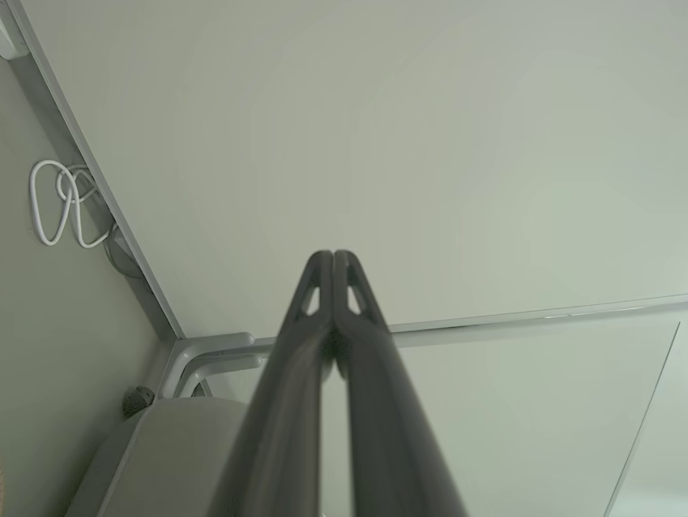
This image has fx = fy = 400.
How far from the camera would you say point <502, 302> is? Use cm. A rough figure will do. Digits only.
90
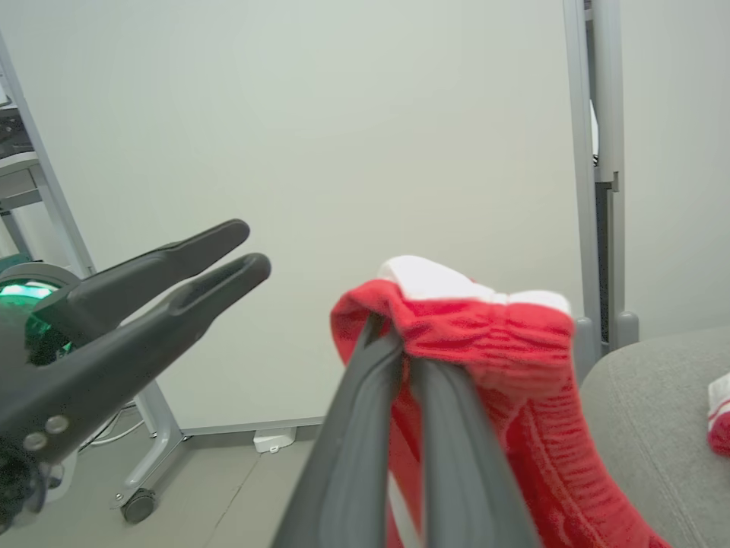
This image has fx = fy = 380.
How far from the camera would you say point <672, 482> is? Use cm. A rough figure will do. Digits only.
25
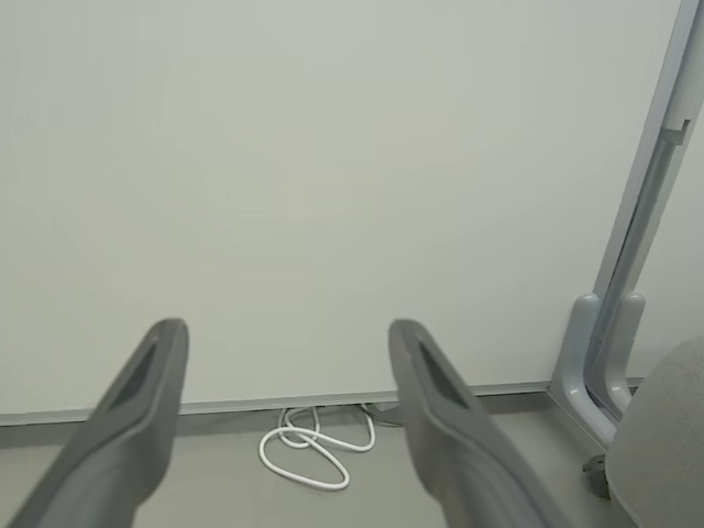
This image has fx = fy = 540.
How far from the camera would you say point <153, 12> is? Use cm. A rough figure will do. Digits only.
57
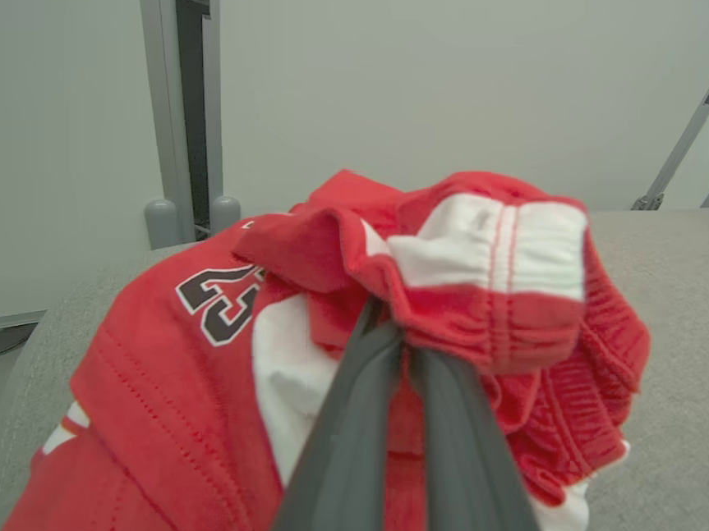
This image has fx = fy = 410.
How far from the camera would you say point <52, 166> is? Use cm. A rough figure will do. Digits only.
50
